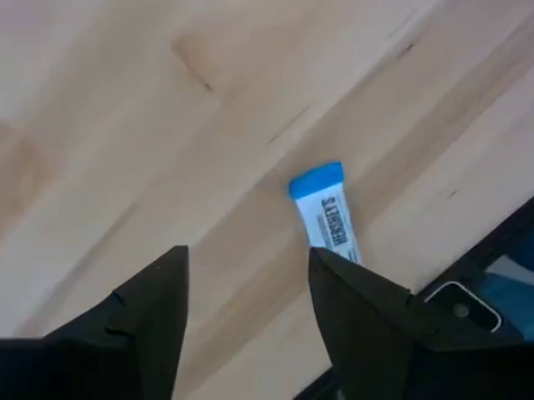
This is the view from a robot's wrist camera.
<question>how far sideways is the blue-and-white bar from the tool tip</question>
<answer>Probably 0.057 m right.</answer>
<question>Looking down the gripper's axis, how far ahead of the tips is the blue-and-white bar?</question>
<answer>Approximately 0.110 m.</answer>
